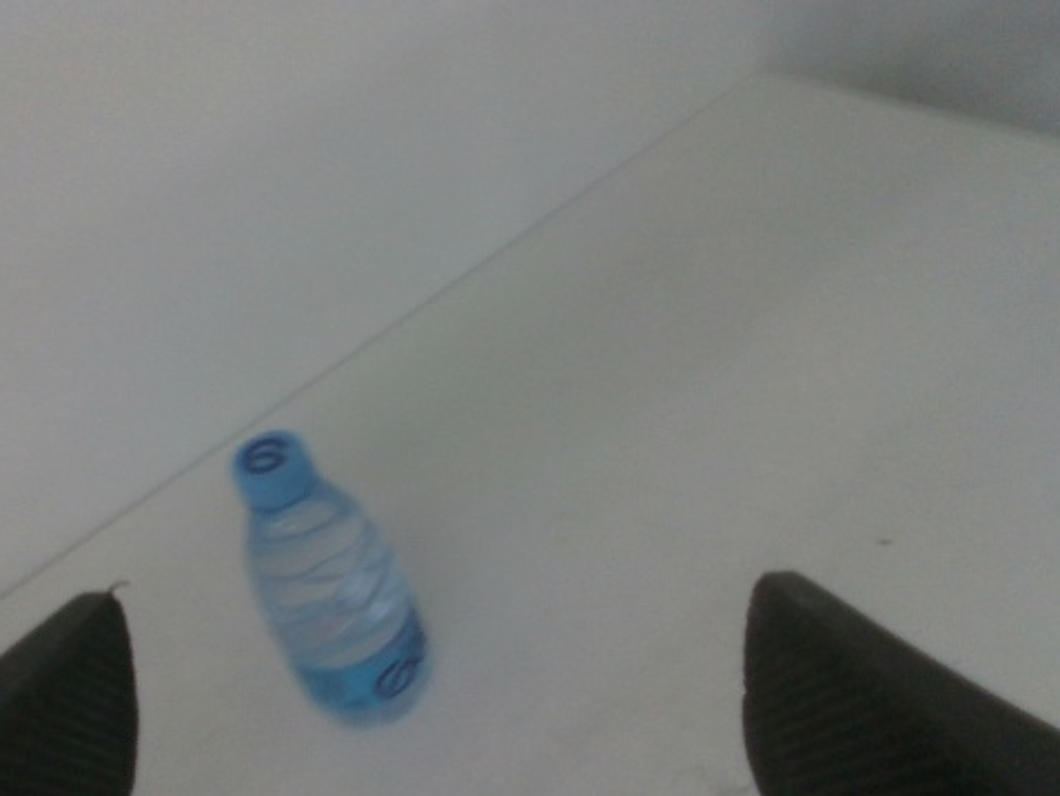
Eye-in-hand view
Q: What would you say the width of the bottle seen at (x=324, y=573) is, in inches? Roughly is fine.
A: Just about 2 inches.
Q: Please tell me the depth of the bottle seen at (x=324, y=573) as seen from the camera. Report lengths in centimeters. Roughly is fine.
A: Its depth is about 40 centimeters.
